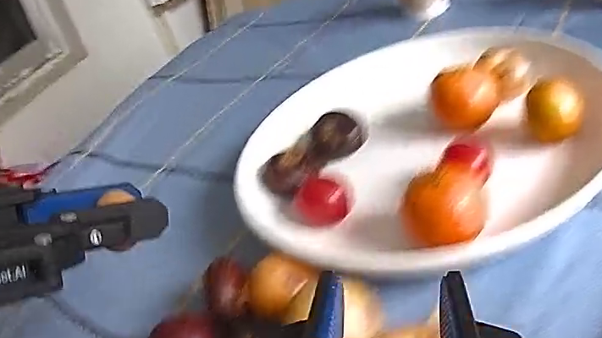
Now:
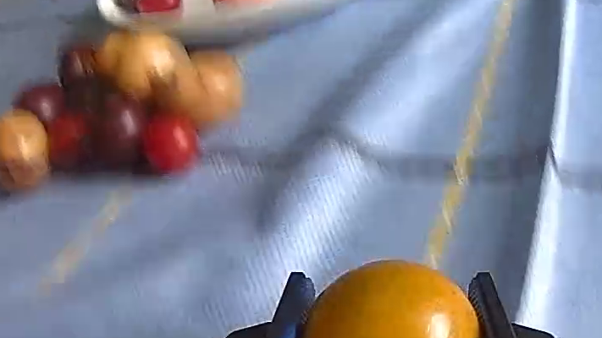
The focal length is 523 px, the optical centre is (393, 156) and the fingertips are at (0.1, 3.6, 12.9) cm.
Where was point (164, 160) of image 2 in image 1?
out of view
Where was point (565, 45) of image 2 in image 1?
out of view
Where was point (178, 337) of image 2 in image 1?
out of view
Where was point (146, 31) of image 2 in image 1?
[315, 263]
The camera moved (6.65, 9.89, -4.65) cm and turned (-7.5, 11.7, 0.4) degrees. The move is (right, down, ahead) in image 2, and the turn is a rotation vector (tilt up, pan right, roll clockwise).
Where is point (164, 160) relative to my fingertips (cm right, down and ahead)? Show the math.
In image 1: out of view, so can't triangulate
Depth by eye ≈ 22.4 cm
Right of the camera ≈ -10.5 cm
Down from the camera ≈ 0.2 cm
Offset = (right, down, depth) − fingertips = (-10.5, 0.2, 22.4) − (0.1, 3.6, 12.9) = (-10.6, -3.4, 9.5) cm
Would closing now pinch that exact spot? no
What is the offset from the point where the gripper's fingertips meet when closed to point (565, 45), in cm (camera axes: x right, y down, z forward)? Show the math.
In image 1: out of view, so can't triangulate
Depth by eye ≈ 24.4 cm
Right of the camera ≈ 8.5 cm
Down from the camera ≈ -5.5 cm
Offset = (right, down, depth) − fingertips = (8.5, -5.5, 24.4) − (0.1, 3.6, 12.9) = (8.4, -9.1, 11.5) cm
Would closing now pinch that exact spot? no
